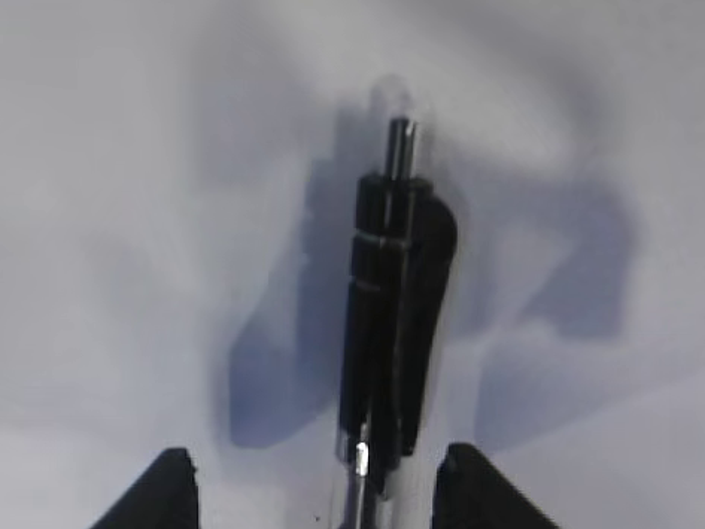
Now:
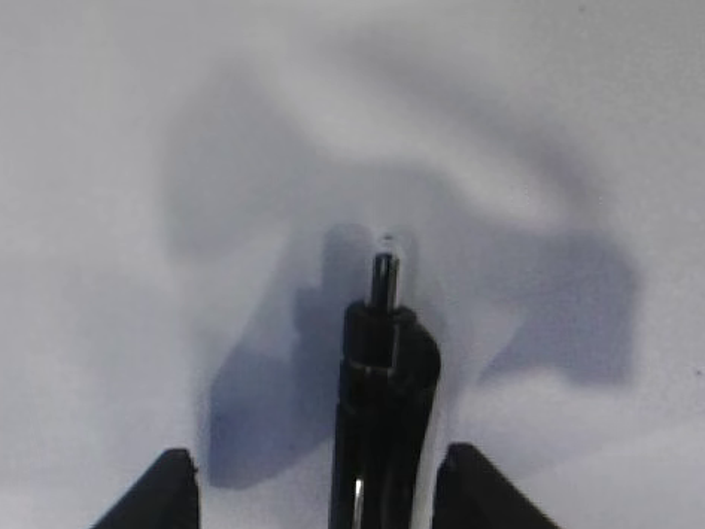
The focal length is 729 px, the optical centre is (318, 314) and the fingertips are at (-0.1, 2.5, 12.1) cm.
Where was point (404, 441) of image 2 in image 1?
[417, 317]
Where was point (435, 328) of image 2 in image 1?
[452, 201]
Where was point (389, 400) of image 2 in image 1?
[403, 273]
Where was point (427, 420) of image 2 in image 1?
[441, 297]
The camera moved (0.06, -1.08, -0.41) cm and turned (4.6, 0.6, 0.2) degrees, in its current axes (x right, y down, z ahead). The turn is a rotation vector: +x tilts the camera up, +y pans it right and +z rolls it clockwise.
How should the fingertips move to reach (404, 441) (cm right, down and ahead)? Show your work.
Match in image 1: (417, 317)
Lens distortion: small
With the camera's turn undone = (417, 317) rotated by (-4.6, -0.6, -0.2) degrees = (410, 375)
Disparity in y = 375 − 441 = -66 px
Pixels from centre = 375 − 314 = 61 px
Depth = (focal length × move down − pixels from centre × move ahead) / disparity = (729 × (-1.08) − 61 × (-0.41)) / (-66) = (-787.32 − (-25.01)) / (-66) = -762.31 / (-66) = 11.6 cm
Right of the camera = (x − centre x) × depth / focal length = (404 − 318) × 11.6 / 729 = 1.4 cm
Down from the camera = (y − centre y) × depth / focal length = (441 − 314) × 11.6 / 729 = 2.0 cm
From the fingertips = (right, down, depth) − fingertips = (1.4, 2.0, 11.6) − (-0.1, 2.5, 12.1) = (1.5, -0.5, -0.5) cm
Between the fingers? yes
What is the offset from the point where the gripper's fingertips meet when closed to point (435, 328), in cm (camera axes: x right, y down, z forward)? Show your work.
Match in image 1: (452, 201)
Lens distortion: small
With the camera's turn undone = (452, 201) rotated by (-4.6, -0.6, -0.2) degrees = (443, 260)
Disparity in y = 260 − 328 = -68 px
Pixels from centre = 260 − 314 = -54 px
Depth = (focal length × move down − pixels from centre × move ahead) / disparity = (729 × (-1.08) − (-54) × (-0.41)) / (-68) = (-787.32 − 22.14) / (-68) = -809.46 / (-68) = 11.9 cm
Right of the camera = (x − centre x) × depth / focal length = (435 − 318) × 11.9 / 729 = 1.9 cm
Down from the camera = (y − centre y) × depth / focal length = (328 − 314) × 11.9 / 729 = 0.2 cm
From the fingertips = (right, down, depth) − fingertips = (1.9, 0.2, 11.9) − (-0.1, 2.5, 12.1) = (2.0, -2.3, -0.2) cm
Between the fingers? no
